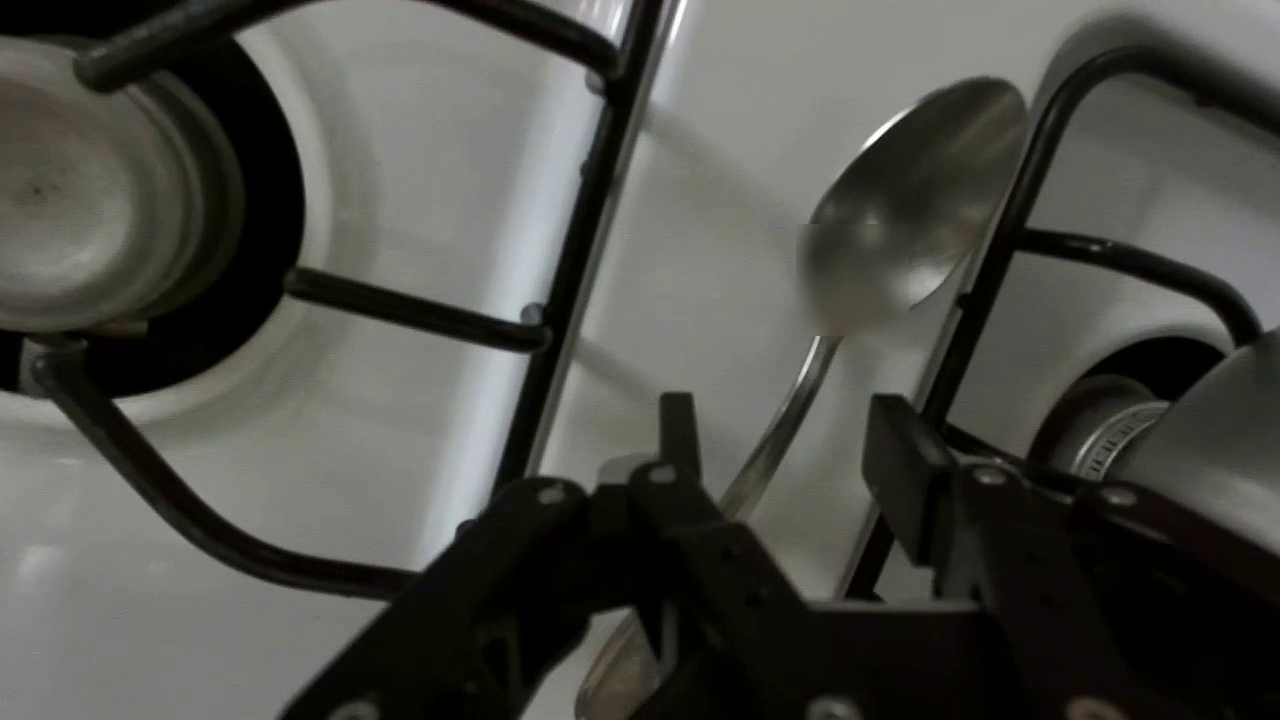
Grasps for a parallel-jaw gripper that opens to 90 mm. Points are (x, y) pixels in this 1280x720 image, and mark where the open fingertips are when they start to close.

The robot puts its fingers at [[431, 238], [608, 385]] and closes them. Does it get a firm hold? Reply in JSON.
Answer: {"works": false, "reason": "finger_hits_object"}

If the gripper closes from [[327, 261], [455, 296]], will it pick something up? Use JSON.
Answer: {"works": false, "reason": "too_narrow"}

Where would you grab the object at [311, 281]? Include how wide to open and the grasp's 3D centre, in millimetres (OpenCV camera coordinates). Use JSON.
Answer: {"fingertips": [[417, 350], [449, 229]], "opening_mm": 29, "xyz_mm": [-48, -16, 167]}

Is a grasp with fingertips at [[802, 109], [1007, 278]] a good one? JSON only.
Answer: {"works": true}

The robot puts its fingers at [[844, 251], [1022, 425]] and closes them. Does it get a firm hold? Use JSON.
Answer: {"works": false, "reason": "finger_hits_object"}

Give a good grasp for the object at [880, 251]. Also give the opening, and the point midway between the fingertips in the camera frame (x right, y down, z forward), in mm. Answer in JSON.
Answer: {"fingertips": [[775, 107], [989, 327]], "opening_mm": 81, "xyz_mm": [60, -34, 179]}

